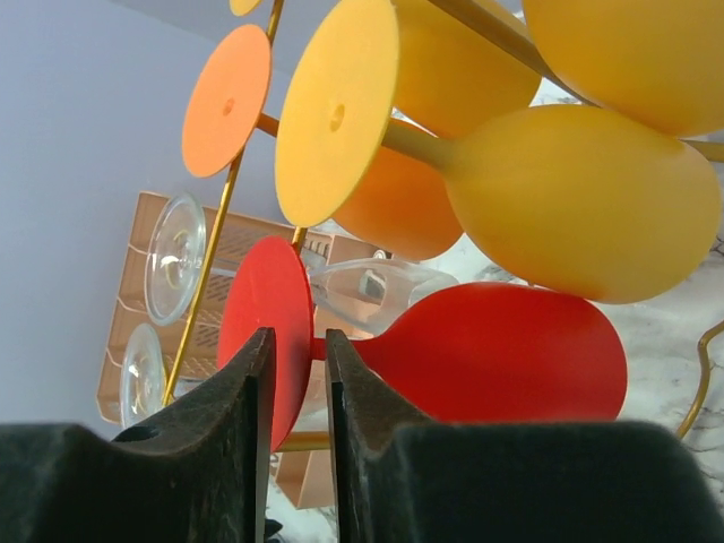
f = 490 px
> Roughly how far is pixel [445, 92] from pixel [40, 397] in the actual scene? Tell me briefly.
The distance separating pixel [445, 92] and pixel [40, 397] is roughly 0.75 m.
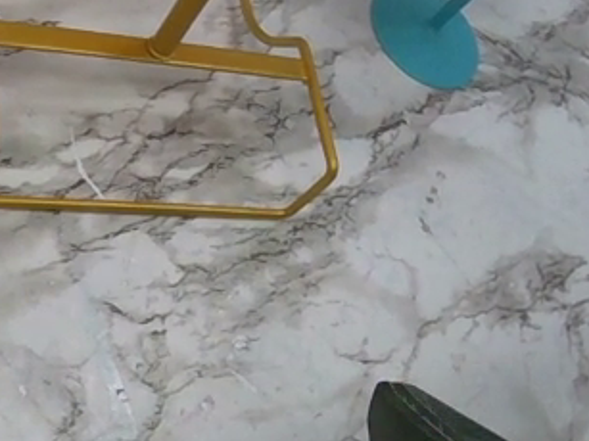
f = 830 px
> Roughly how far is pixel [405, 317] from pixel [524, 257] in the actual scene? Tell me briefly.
The distance separating pixel [405, 317] and pixel [524, 257] is roughly 0.09 m.
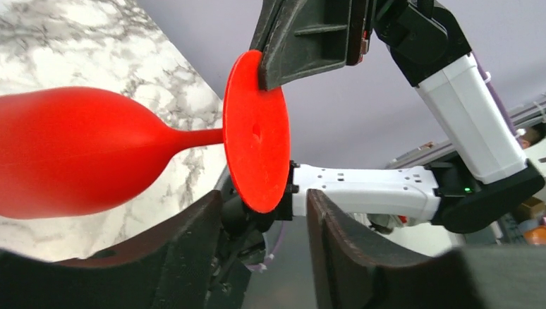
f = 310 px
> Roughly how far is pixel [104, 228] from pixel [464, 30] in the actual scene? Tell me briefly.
The distance separating pixel [104, 228] and pixel [464, 30] is roughly 0.65 m.
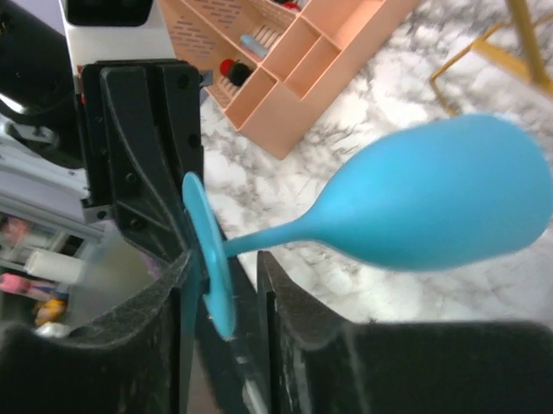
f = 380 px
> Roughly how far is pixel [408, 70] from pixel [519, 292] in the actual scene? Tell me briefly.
The distance separating pixel [408, 70] and pixel [519, 292] is roughly 0.28 m.
